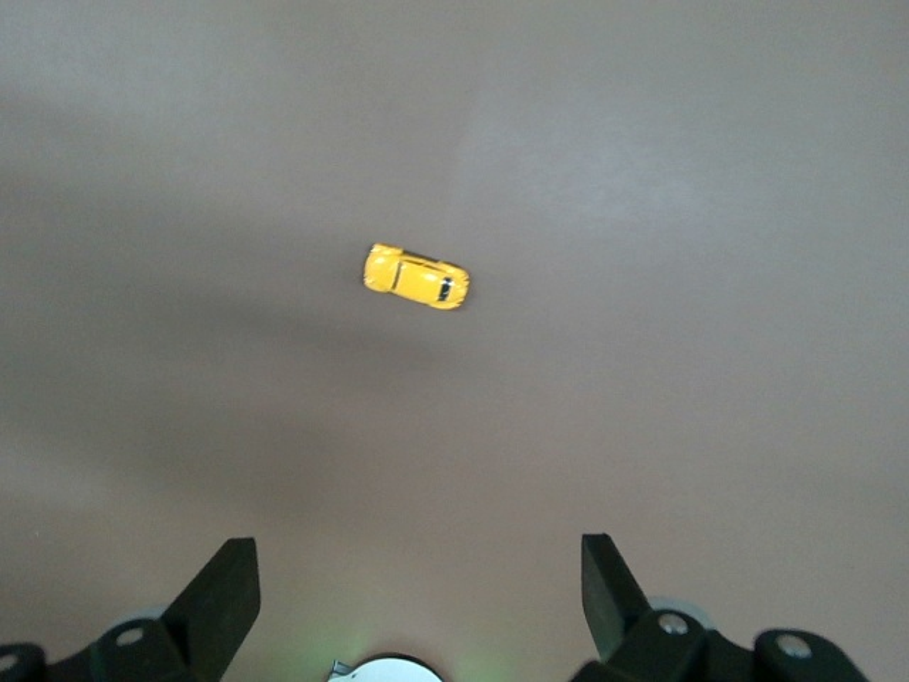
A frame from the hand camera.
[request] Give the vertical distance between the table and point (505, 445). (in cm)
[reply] 0.0
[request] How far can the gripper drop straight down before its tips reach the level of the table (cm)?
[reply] 42.5
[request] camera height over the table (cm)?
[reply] 56.8
